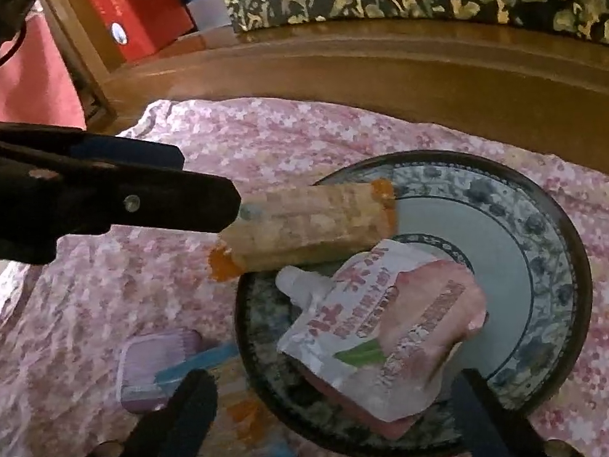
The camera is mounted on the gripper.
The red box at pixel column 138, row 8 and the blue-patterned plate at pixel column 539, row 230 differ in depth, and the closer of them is the blue-patterned plate.
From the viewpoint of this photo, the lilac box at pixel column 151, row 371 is 17.8 centimetres away.
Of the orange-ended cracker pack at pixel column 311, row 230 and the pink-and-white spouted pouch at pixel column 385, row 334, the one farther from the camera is the orange-ended cracker pack.
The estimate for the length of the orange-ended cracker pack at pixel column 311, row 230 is 9.9 centimetres.
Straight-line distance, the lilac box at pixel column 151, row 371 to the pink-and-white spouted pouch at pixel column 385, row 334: 12.7 centimetres.
